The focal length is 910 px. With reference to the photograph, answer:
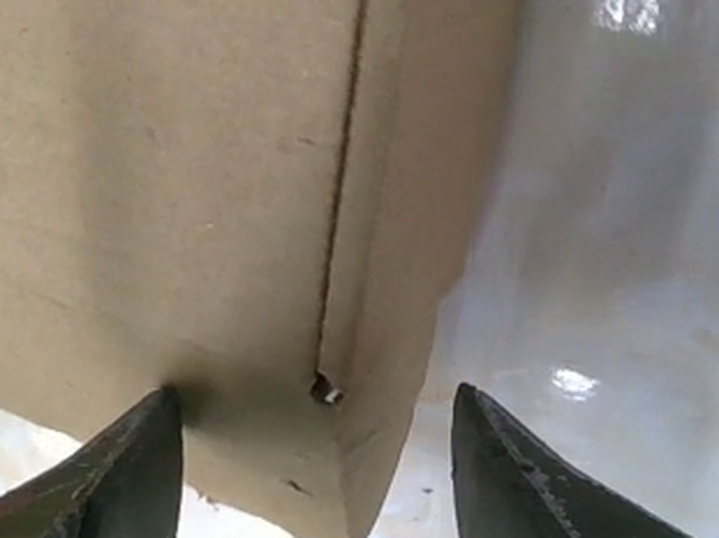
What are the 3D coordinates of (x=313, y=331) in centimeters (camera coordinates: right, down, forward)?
(-0.6, 0.8, 12.0)

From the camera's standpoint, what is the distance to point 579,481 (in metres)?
0.104

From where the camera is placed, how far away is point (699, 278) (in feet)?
0.483

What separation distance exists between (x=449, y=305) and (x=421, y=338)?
0.018 m

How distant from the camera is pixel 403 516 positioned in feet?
0.615

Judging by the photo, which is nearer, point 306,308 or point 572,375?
point 306,308

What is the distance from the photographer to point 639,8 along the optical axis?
0.456 ft

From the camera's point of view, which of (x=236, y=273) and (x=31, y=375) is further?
(x=31, y=375)

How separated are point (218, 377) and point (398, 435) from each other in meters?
0.041

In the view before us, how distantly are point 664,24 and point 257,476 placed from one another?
9.4cm

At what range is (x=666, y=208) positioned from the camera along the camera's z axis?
0.146 metres

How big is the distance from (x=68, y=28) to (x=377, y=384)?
6.6 cm

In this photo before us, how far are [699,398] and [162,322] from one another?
0.294 feet

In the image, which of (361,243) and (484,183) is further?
(484,183)

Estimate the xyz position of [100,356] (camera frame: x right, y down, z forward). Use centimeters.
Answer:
(-4.2, 1.4, 14.4)

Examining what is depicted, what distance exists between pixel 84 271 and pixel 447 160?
57mm

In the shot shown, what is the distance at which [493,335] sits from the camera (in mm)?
166

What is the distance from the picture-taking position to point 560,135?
150mm

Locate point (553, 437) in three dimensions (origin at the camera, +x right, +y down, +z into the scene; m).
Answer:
(0.036, 0.031, 0.167)

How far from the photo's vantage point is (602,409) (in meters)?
0.161

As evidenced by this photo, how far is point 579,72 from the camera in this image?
14.6 cm
